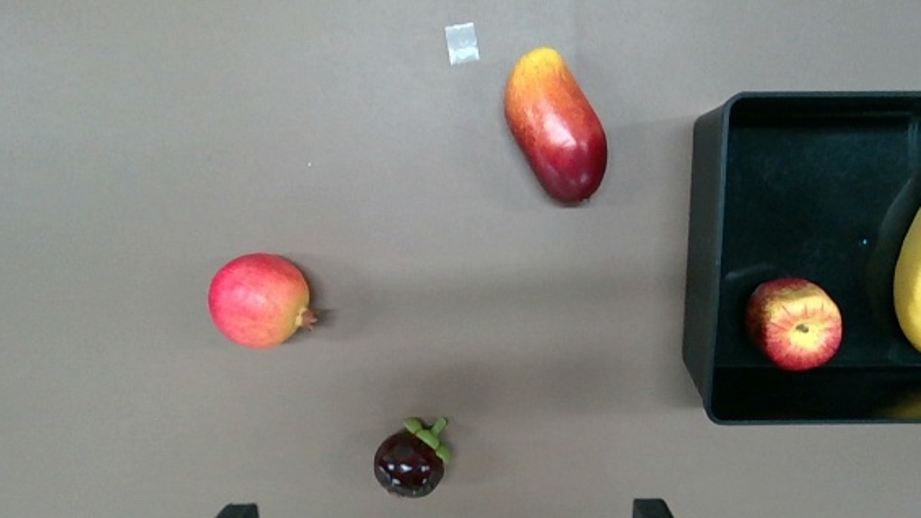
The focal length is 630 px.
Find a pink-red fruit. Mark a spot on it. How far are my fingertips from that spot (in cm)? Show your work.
Where the fingertips would meet: pixel (450, 516), depth ≈ 16.4 cm
Pink-red fruit: pixel (259, 295), depth ≈ 48.8 cm
Ahead = object depth - fingertip depth = 48.8 - 16.4 = 32.4 cm
Right of the fingertips ≈ -16.8 cm
Down from the fingertips ≈ -4.8 cm
Straight-line distance = sqrt(ahead^2 + right^2 + down^2) = sqrt(32.4^2 + (-16.8)^2 + (-4.8)^2) = 36.8 cm
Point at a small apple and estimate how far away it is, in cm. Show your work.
Pixel: (794, 320)
Opposite edges: (758, 286), (830, 357)
Span in pixels = sqrt((830 - 758)^2 + (357 - 286)^2) = 101 px
True span ≈ 7.7 cm
Depth = focal length * true span / span in pixels = 630 * 7.7 / 101 = 48.0 cm
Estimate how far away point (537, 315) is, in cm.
55.6
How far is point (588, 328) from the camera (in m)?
0.558
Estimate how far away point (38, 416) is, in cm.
58.4
